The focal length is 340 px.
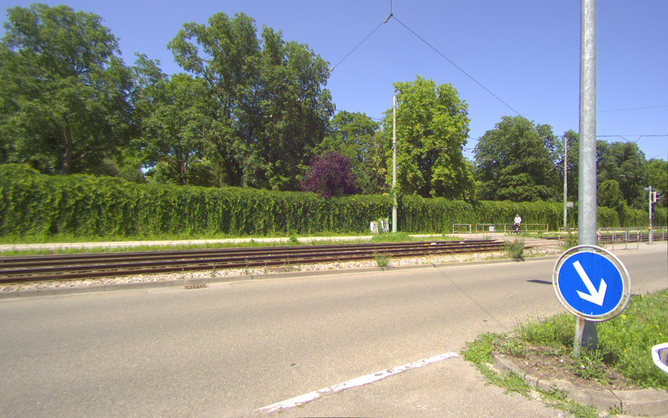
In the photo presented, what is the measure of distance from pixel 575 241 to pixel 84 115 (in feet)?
91.3

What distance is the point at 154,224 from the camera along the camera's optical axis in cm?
1831

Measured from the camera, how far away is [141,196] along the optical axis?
59.2 feet

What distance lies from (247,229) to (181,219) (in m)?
3.81

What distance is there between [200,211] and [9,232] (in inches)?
320

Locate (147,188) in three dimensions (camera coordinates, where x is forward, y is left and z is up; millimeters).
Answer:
(18254, 10065, 1154)

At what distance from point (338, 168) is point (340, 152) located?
62.3 inches

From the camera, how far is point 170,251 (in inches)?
529

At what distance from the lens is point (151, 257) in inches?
463

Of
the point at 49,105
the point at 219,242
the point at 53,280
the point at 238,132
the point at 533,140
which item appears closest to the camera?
the point at 53,280

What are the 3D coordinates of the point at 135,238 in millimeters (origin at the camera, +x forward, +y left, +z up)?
(17006, 9990, -1301)

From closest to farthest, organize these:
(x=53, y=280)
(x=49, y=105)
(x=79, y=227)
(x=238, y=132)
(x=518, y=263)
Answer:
(x=53, y=280), (x=518, y=263), (x=79, y=227), (x=49, y=105), (x=238, y=132)

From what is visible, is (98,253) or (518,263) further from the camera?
(98,253)

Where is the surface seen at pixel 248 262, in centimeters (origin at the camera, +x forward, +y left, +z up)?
(1045, 269, -148)

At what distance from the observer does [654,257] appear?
42.7 feet

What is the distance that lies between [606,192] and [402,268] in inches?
2076

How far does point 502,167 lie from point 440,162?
19340mm

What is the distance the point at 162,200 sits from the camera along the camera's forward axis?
18.6 metres

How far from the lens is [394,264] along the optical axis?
1014 centimetres

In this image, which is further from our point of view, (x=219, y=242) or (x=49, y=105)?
(x=49, y=105)

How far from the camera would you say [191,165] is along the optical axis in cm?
4042

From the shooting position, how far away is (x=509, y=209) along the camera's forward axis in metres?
35.3

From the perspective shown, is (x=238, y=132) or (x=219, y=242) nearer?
(x=219, y=242)
